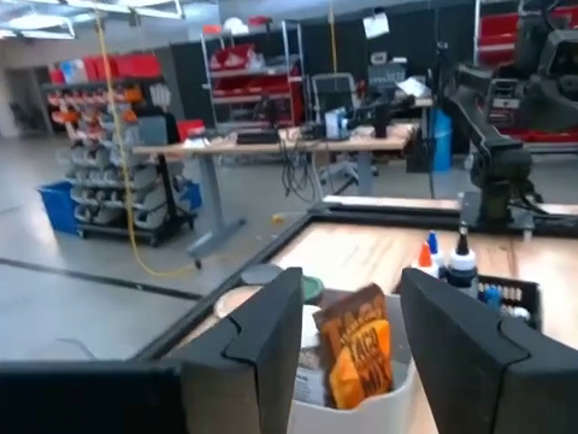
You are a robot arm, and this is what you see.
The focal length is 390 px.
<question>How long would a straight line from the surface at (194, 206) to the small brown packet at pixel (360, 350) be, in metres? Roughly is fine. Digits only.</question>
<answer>3.4</answer>
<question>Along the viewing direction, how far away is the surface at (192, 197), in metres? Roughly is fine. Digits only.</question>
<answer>3.6</answer>
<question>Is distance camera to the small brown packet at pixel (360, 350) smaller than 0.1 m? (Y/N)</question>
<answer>N.</answer>
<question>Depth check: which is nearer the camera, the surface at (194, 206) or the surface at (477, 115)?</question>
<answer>surface at (477, 115)</answer>
